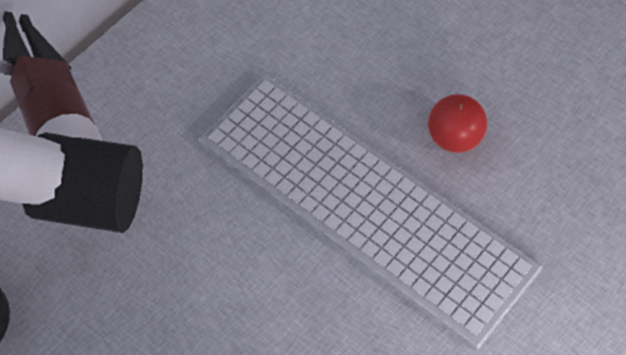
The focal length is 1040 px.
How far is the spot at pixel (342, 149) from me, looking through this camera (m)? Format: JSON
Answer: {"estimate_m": 1.30}
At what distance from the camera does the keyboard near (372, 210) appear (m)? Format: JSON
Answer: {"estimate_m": 1.26}
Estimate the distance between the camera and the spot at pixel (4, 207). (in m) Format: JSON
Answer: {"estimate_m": 1.29}
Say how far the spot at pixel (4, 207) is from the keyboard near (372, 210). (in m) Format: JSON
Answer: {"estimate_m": 0.46}
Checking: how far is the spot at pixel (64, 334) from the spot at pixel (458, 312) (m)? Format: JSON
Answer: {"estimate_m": 0.46}
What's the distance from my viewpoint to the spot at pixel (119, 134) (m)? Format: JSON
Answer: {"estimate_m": 1.33}
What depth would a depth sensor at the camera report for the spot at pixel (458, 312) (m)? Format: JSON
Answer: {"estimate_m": 1.19}
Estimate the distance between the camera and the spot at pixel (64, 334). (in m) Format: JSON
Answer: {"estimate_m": 1.21}
